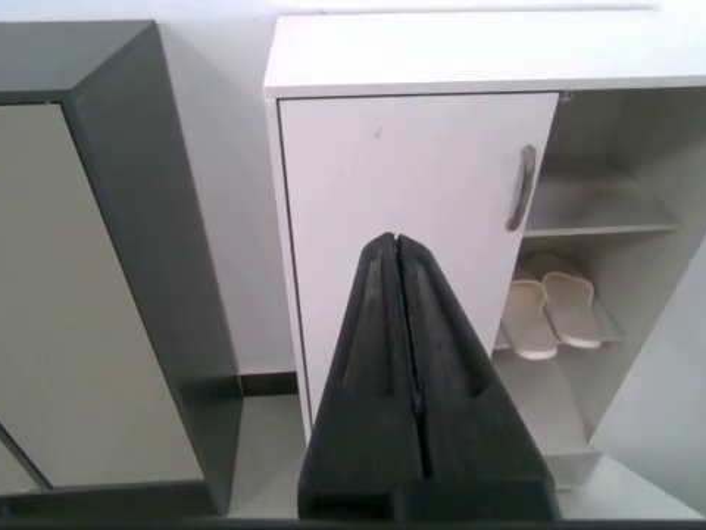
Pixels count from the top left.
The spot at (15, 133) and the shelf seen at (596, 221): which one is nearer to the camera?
That's the spot at (15, 133).
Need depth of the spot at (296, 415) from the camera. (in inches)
Approximately 41.2 in.
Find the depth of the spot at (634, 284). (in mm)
Looks like 702 mm.
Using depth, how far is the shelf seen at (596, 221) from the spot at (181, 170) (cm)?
About 56.9 cm apart.
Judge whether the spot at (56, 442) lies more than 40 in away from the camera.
no
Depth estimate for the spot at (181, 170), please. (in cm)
It's about 69.2 cm away.
